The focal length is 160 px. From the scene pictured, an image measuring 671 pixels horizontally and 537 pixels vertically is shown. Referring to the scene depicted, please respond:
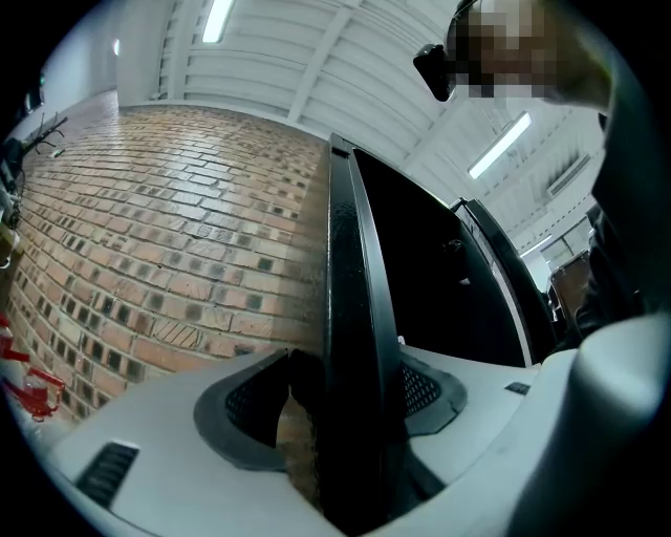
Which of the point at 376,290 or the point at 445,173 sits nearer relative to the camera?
the point at 376,290

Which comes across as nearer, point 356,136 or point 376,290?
point 376,290

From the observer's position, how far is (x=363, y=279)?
94 millimetres

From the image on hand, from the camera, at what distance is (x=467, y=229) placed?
0.307 meters

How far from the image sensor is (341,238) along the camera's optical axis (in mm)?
102

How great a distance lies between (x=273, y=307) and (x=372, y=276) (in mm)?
362

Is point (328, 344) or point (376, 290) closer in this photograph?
point (328, 344)

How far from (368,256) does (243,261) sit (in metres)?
0.419

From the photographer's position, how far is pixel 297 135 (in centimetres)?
102.6

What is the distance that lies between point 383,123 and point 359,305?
212.1 centimetres

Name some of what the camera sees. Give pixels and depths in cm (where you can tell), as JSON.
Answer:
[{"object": "fridge", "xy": [440, 282], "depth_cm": 33.1}, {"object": "brick wall", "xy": [157, 251]}, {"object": "black door", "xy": [351, 304], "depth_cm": 8.4}]

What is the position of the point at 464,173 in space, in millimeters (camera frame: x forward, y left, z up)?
(1716, -1847, 1337)

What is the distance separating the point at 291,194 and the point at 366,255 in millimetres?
649

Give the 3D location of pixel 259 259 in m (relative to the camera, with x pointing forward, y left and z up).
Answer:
(0.435, 0.225, 0.019)

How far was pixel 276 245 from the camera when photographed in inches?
18.98

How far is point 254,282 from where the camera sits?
0.397m

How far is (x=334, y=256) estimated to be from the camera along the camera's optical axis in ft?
0.314

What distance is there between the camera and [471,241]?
293 mm
